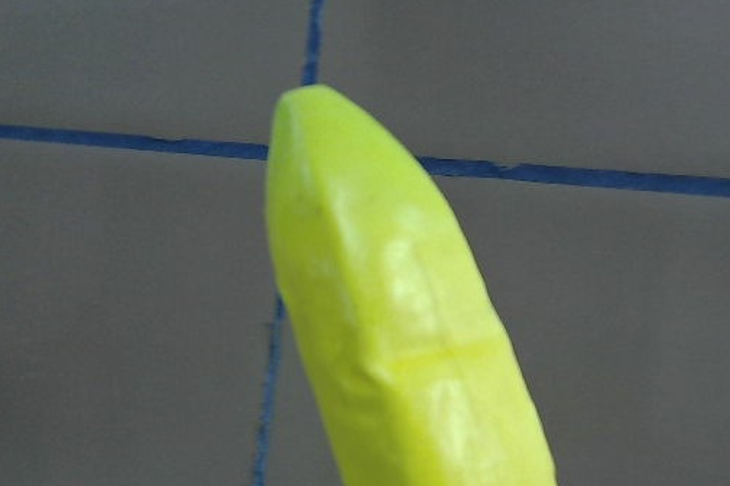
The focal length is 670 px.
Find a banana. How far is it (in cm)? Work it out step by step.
Pixel: (428, 415)
Edge pixels: (322, 420), (514, 360)
Size in pixels = √((514 − 322)² + (420 − 360)²) = 201 px
Physical size ≈ 3.8 cm
Depth = focal length × physical size ÷ size in pixels = 670 × 3.8 ÷ 201 = 12.7 cm
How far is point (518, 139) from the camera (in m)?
0.39
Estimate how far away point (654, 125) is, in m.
0.37
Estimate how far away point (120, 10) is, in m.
0.46
